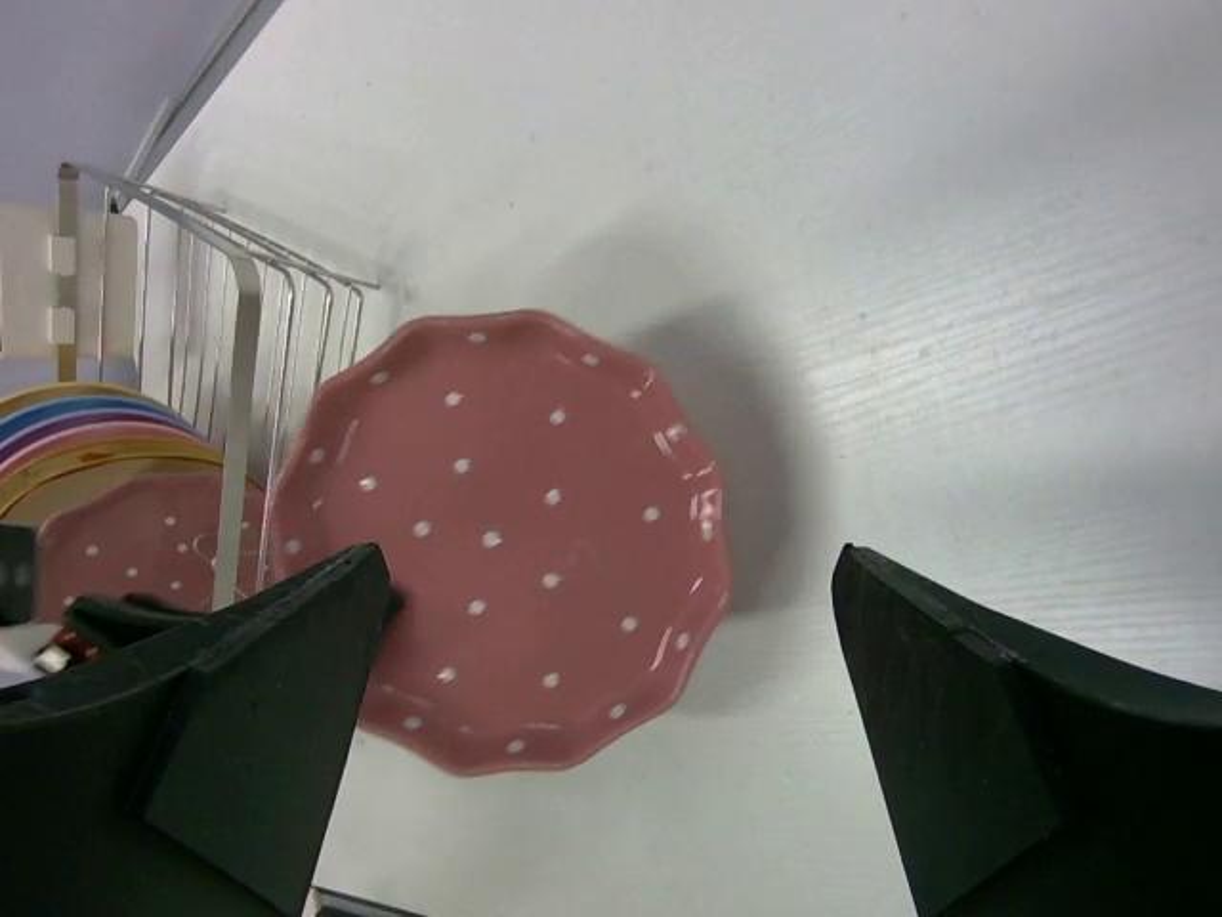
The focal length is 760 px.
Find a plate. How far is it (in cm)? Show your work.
Position in the image: (531, 482)
Opposite edges: (387, 343), (623, 732)
Apparent span = √((623 - 387)² + (732 - 343)²) = 455 px
Real span ≈ 18.3 cm
Distance from the camera = focal length × real span / apparent span = 760 × 18.3 / 455 = 30.6 cm
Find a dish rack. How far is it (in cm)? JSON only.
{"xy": [243, 323], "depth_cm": 42.6}
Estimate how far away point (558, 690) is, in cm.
31.3
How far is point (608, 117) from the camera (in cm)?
38.0
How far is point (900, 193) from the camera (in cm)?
29.5
